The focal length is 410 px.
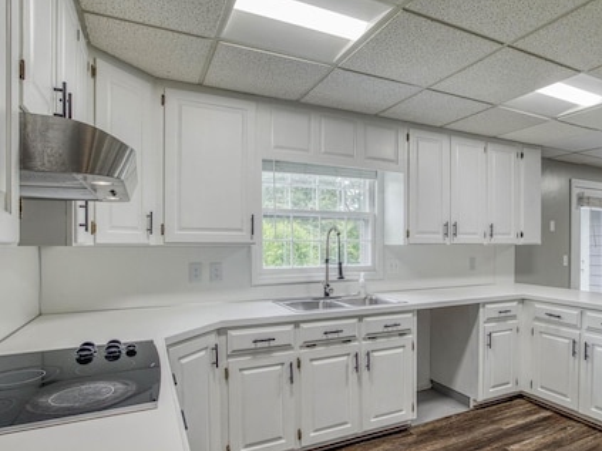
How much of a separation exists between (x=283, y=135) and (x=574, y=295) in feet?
8.49

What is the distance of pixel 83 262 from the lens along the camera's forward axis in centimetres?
260

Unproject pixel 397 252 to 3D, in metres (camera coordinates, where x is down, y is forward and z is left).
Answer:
(0.24, 3.43, -0.85)

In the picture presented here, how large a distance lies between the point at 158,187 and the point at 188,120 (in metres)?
0.45

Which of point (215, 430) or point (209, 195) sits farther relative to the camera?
point (209, 195)

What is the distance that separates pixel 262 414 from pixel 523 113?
9.06 ft

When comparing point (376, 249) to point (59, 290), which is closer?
point (59, 290)

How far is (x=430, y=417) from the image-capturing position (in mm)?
2910

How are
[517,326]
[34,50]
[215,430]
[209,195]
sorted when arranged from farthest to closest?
1. [517,326]
2. [209,195]
3. [215,430]
4. [34,50]

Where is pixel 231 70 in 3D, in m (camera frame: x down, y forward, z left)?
(-0.88, 2.44, 0.38)

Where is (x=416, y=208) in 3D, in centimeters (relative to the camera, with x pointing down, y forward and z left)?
(-13, 317, -93)

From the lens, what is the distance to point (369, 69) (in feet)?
7.64

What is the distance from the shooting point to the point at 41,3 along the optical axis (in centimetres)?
133

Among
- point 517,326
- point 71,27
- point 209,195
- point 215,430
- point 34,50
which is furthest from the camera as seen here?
point 517,326

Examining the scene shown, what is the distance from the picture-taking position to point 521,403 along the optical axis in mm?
3070

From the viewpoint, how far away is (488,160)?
3.51m

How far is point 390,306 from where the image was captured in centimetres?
261

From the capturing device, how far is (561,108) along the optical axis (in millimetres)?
2803

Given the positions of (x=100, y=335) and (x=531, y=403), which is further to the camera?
(x=531, y=403)

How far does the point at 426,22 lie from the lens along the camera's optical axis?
5.98 feet

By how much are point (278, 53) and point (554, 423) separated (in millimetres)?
3100

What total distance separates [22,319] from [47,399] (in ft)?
3.92

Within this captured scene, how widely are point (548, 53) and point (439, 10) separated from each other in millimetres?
755
